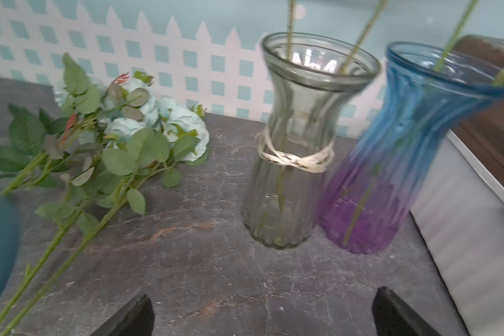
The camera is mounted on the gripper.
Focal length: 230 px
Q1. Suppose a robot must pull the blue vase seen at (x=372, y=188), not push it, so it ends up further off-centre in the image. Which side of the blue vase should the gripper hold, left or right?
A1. right

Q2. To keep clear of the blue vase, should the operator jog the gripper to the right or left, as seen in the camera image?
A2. left

